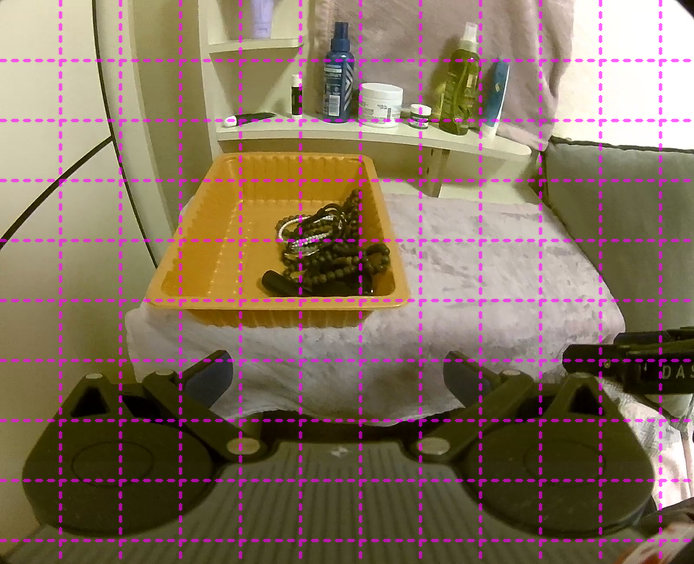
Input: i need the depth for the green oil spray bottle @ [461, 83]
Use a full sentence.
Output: The camera is separated from the green oil spray bottle @ [461, 83] by 38.3 centimetres.
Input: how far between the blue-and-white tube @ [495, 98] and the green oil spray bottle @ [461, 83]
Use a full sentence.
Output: Going straight from the blue-and-white tube @ [495, 98] to the green oil spray bottle @ [461, 83] covers 7.2 centimetres.
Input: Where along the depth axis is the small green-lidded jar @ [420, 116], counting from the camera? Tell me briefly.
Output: The small green-lidded jar @ [420, 116] sits 42.8 centimetres from the camera.
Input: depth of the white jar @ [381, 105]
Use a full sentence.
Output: The photo places the white jar @ [381, 105] at a depth of 40.5 centimetres.
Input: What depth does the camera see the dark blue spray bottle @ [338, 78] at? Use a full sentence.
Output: The distance from the camera to the dark blue spray bottle @ [338, 78] is 38.7 centimetres.
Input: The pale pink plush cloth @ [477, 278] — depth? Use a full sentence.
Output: Judging by eye, the pale pink plush cloth @ [477, 278] is 35.4 centimetres from the camera.
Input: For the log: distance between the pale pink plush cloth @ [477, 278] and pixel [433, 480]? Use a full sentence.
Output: The distance separating the pale pink plush cloth @ [477, 278] and pixel [433, 480] is roughly 34.0 centimetres.
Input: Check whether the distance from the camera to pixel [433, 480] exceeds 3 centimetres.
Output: Yep.
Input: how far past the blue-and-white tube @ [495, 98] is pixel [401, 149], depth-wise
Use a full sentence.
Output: The camera's distance to pixel [401, 149] is greater than its distance to the blue-and-white tube @ [495, 98] by 10.3 centimetres.
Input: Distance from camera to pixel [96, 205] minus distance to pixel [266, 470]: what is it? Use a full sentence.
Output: Pixel [96, 205] is farther from the camera than pixel [266, 470] by 37.5 centimetres.
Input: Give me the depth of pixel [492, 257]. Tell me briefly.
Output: The z-distance from the camera to pixel [492, 257] is 38.5 centimetres.
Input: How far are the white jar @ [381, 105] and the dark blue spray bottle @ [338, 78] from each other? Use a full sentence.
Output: The dark blue spray bottle @ [338, 78] lies at a distance from the white jar @ [381, 105] of about 7.1 centimetres.
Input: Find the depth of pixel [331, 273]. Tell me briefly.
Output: Pixel [331, 273] appears at a camera distance of 29.1 centimetres.
